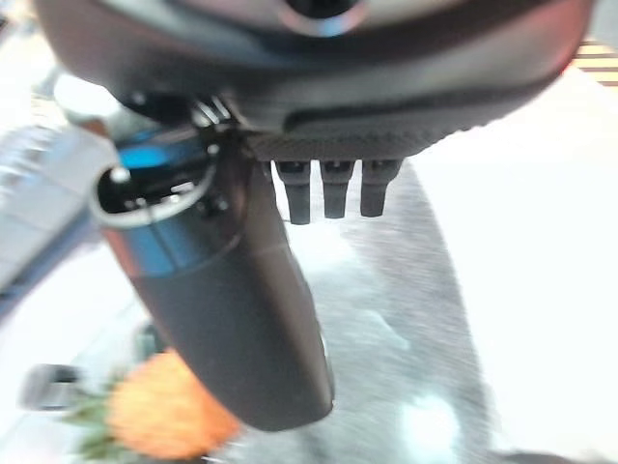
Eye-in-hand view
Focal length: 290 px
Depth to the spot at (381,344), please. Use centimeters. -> I'd say 25.5cm.
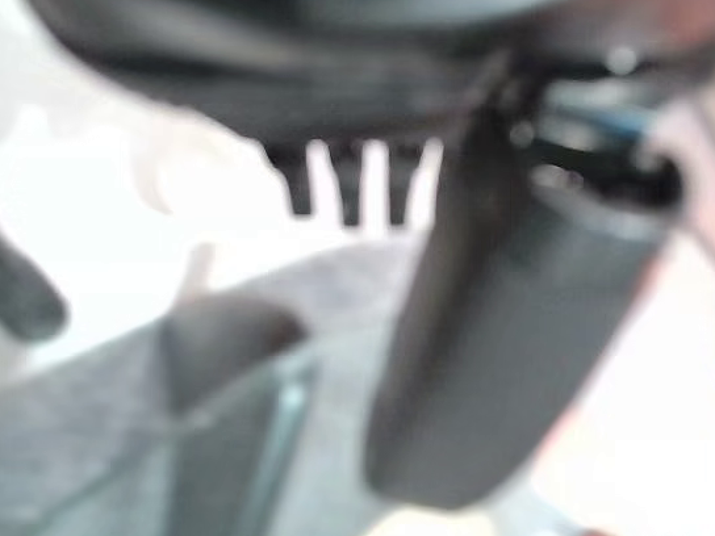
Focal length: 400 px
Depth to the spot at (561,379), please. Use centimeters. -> I'd say 6.0cm.
